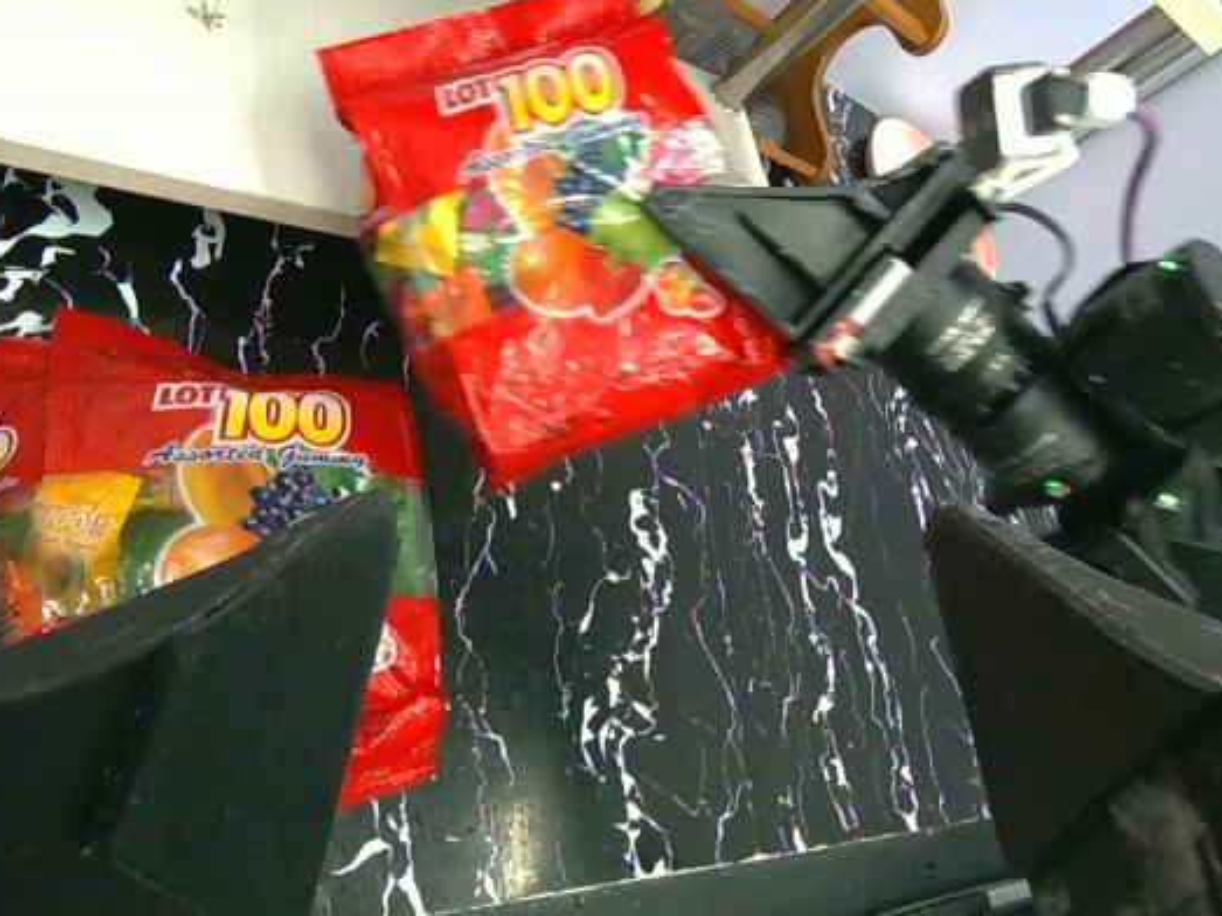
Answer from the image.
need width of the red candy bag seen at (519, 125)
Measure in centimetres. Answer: The width across the red candy bag seen at (519, 125) works out to 13.5 centimetres.
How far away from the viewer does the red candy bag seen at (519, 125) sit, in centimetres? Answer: From the lens, the red candy bag seen at (519, 125) is about 33.5 centimetres away.
